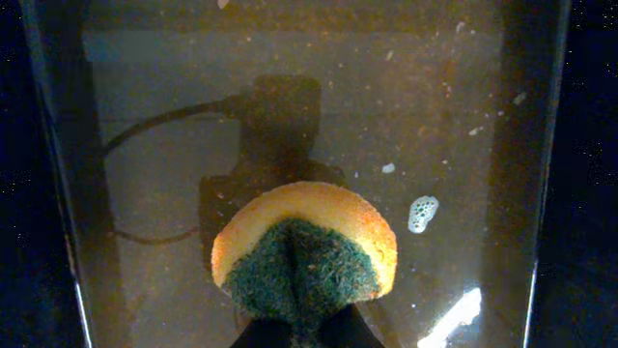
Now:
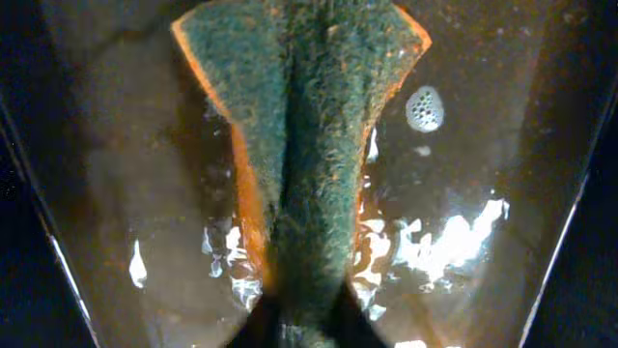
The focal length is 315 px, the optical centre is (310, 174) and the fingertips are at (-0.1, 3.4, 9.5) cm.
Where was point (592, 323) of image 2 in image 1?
out of view
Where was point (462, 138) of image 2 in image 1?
[446, 234]
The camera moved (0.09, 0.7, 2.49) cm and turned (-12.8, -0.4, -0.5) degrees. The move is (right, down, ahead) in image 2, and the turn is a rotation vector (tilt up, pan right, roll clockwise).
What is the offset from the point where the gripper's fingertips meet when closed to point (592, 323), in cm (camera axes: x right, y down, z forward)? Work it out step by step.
Match in image 1: out of view, so can't triangulate
Depth ≈ 10.9 cm
Right of the camera = (x − centre x) × depth / focal length = (592 − 310) × 10.9 / 315 = 9.8 cm
Down from the camera = (y − centre y) × depth / focal length = (323 − 174) × 10.9 / 315 = 5.2 cm
Offset = (right, down, depth) − fingertips = (9.8, 5.2, 10.9) − (-0.1, 3.4, 9.5) = (9.9, 1.8, 1.4) cm
Between the fingers? no
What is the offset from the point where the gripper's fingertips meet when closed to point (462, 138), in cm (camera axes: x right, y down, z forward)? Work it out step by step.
Match in image 1: (446, 234)
Lens distortion: small
With the camera's turn undone = (446, 234) rotated by (12.8, 0.4, 0.5) degrees = (446, 164)
Shift in y = 164 − 138 = 26 px
Pixels from centre = 164 − 174 = -10 px
Depth = (focal length × move down − pixels from centre × move ahead) / shift = (315 × 0.7 − (-10) × 2.49) / 26 = (220.5 − (-24.9)) / 26 = 245.4 / 26 = 9.4 cm
Right of the camera = (x − centre x) × depth / focal length = (462 − 310) × 9.4 / 315 = 4.5 cm
Down from the camera = (y − centre y) × depth / focal length = (138 − 174) × 9.4 / 315 = -1.1 cm
Offset = (right, down, depth) − fingertips = (4.5, -1.1, 9.4) − (-0.1, 3.4, 9.5) = (4.6, -4.5, -0.1) cm
Between the fingers? no
